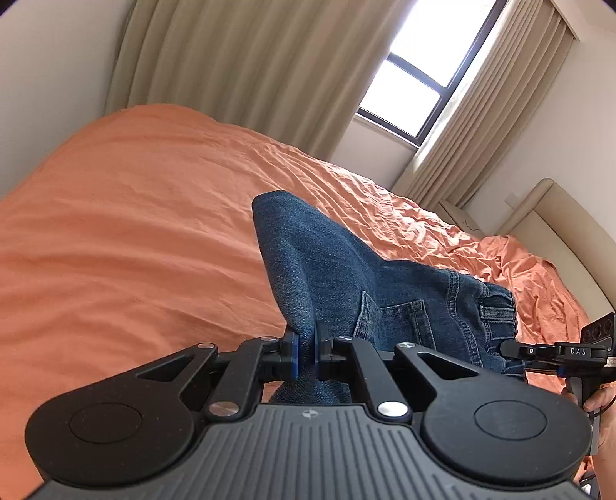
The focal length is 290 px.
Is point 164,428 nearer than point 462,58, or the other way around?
point 164,428

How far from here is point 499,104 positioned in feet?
4.50

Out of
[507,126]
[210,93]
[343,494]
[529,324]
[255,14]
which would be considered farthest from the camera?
[507,126]

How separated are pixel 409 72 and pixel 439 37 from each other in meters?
0.36

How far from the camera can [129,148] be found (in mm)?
556

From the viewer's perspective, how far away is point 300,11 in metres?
1.03

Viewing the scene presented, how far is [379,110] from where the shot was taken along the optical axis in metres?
1.68

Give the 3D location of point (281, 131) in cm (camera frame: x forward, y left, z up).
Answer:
(150.0, 16.5, 69.6)

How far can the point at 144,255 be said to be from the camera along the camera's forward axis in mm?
391

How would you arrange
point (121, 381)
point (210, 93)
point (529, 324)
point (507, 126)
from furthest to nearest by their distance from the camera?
point (507, 126) > point (210, 93) > point (529, 324) > point (121, 381)

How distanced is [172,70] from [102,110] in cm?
48.7

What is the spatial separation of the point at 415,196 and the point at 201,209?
5.387ft

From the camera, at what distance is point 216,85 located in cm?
125.8

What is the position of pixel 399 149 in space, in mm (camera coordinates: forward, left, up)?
(1760, -597, 709)

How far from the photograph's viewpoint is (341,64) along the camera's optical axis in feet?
4.13

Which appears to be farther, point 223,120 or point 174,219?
point 223,120

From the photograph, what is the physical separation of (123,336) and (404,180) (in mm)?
1850

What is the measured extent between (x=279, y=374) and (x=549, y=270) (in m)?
1.52

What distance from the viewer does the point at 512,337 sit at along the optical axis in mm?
215

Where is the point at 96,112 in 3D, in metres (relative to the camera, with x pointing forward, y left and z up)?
(1.086, 1.199, 0.794)

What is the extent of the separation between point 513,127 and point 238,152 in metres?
1.97

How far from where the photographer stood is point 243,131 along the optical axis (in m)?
0.95

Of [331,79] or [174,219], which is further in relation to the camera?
[331,79]
